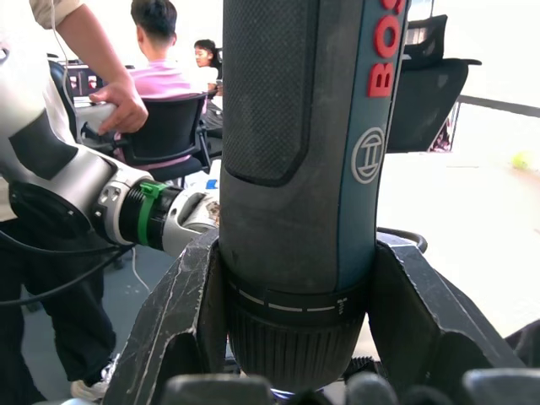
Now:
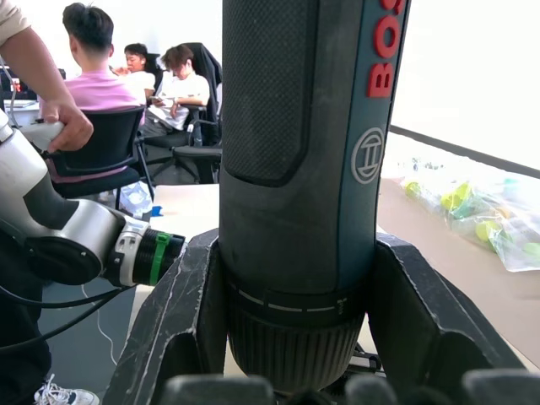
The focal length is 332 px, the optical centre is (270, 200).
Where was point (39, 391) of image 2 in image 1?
[105, 369]
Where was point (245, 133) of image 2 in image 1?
on the gripper
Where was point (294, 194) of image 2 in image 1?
moved
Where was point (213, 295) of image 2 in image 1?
on the gripper
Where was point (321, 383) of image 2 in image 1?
on the gripper
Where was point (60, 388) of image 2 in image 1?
hidden
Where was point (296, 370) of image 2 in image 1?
on the gripper
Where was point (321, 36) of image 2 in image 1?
on the gripper
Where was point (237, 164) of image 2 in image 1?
on the gripper
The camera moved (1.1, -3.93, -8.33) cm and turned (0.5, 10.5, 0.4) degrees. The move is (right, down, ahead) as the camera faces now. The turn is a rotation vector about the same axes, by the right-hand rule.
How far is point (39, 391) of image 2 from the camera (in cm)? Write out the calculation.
Match in image 1: (105, 369)
Lens distortion: small
Corrected for the turn = (105, 369) rotated by (-0.5, -10.5, -0.4) degrees = (21, 395)
Shift in x = 21 − 39 = -18 px
Pixels from centre = 21 − 270 = -249 px
Depth = (focal length × move right − pixels from centre × move ahead) / shift = (332 × 1.1 − (-249) × (-8.33)) / (-18) = (365.2 − 2074.17) / (-18) = -1708.97 / (-18) = 94.9 cm
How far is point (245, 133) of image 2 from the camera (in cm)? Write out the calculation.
Match in image 1: it moves with the camera, so can't triangulate
Depth by eye ≈ 6.3 cm
